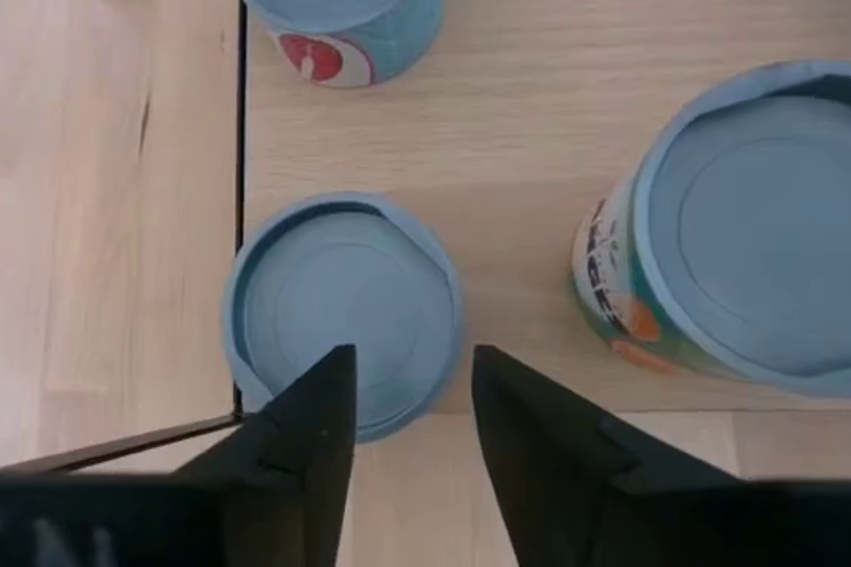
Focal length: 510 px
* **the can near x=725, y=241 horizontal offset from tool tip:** Right by 2.3 in.
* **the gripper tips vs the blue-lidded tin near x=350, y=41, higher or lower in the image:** Lower.
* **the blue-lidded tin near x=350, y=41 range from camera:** 5.9 in.
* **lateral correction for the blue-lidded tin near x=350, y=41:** Left.
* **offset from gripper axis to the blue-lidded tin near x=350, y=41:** Left by 0.6 in; up by 2.8 in.
